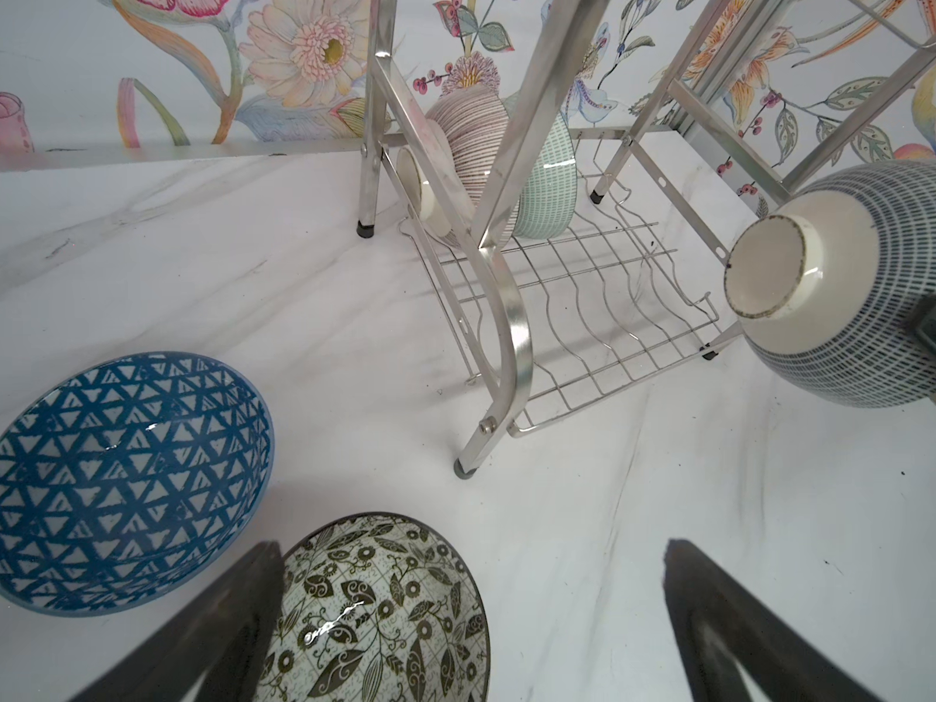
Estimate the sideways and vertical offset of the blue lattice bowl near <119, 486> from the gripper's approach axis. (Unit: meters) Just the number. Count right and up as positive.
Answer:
[-0.199, -0.080]
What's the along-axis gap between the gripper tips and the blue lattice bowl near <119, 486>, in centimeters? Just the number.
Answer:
10.4
